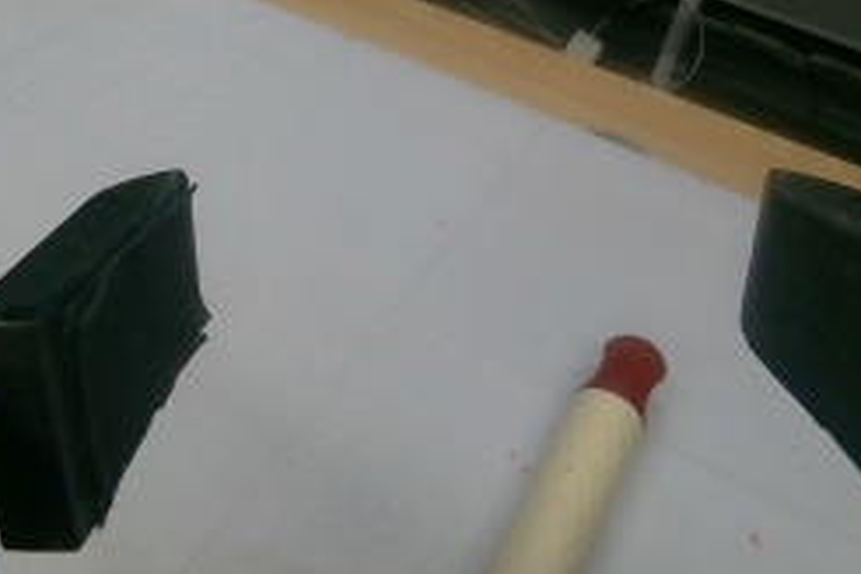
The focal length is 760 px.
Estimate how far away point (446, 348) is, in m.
0.272
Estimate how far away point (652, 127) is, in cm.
42.6
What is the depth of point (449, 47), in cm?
46.6
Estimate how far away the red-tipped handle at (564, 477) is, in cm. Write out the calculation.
Real span ≈ 2.1 cm
Edges: (539, 465), (608, 499)
Span in pixels = √((608 − 539)² + (499 − 465)²) = 77 px
Depth = focal length × real span / span in pixels = 760 × 2.1 / 77 = 20.7 cm
